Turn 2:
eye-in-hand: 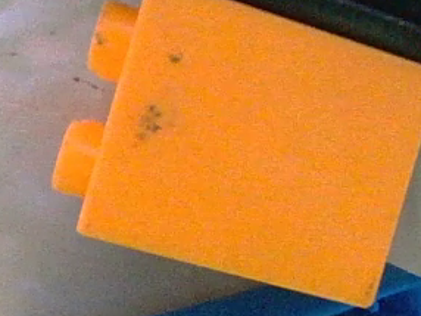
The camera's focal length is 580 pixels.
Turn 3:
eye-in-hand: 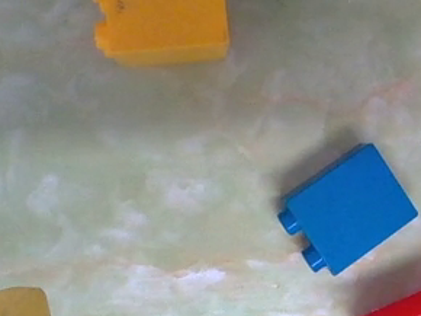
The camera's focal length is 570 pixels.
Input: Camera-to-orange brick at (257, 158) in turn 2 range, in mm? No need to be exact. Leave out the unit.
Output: 70
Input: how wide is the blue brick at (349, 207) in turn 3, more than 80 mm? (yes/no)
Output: No
